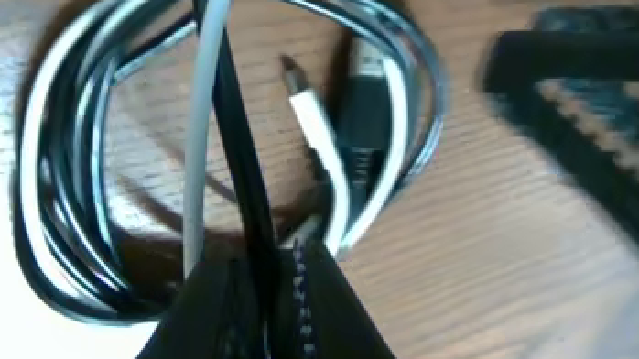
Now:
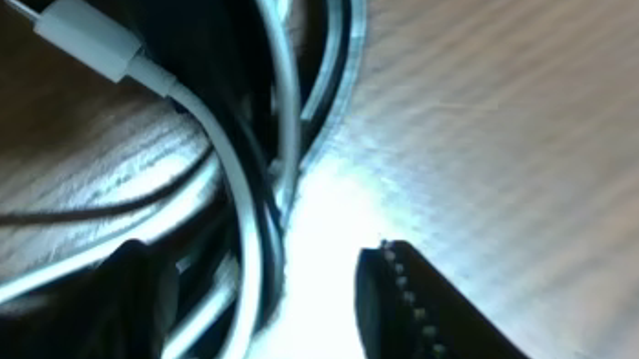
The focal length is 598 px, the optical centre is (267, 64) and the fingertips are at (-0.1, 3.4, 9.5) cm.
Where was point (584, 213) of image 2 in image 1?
[481, 322]
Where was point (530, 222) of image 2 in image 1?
[455, 319]
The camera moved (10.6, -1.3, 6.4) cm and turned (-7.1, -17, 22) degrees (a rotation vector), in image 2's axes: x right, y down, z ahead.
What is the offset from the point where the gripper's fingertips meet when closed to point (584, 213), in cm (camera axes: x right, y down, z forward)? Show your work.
Match in image 1: (481, 322)
Lens distortion: small
Corrected for the turn = (481, 322) rotated by (7.1, 17, -22) degrees = (781, 131)
Parallax in x = 781 - 584 = 197 px
Pixels from centre = 781 - 267 = 514 px
Depth = (focal length · move right - pixels from centre · move ahead) / parallax = (598 · 10.6 - 514 · 6.4) / 197 = (6338.8 - 3289.6) / 197 = 3049.2 / 197 = 15.5 cm
Right of the camera = (x - centre x) · depth / focal length = (584 - 267) · 15.5 / 598 = 8.2 cm
Down from the camera = (y - centre y) · depth / focal length = (213 - 64) · 15.5 / 598 = 3.9 cm
From the fingertips = (right, down, depth) - fingertips = (8.2, 3.9, 15.5) - (-0.1, 3.4, 9.5) = (8.3, 0.5, 6.0) cm
Between the fingers? no
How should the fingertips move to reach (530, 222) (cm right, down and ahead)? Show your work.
Match in image 1: (455, 319)
Lens distortion: small
Corrected for the turn = (455, 319) rotated by (7.1, 17, -22) degrees = (746, 137)
Parallax in x = 746 - 530 = 216 px
Pixels from centre = 746 - 267 = 479 px
Depth = (focal length · move right - pixels from centre · move ahead) / parallax = (598 · 10.6 - 479 · 6.4) / 216 = (6338.8 - 3065.6) / 216 = 3273.2 / 216 = 15.2 cm
Right of the camera = (x - centre x) · depth / focal length = (530 - 267) · 15.2 / 598 = 6.7 cm
Down from the camera = (y - centre y) · depth / focal length = (222 - 64) · 15.2 / 598 = 4.0 cm
From the fingertips = (right, down, depth) - fingertips = (6.7, 4.0, 15.2) - (-0.1, 3.4, 9.5) = (6.8, 0.6, 5.7) cm
Between the fingers? no
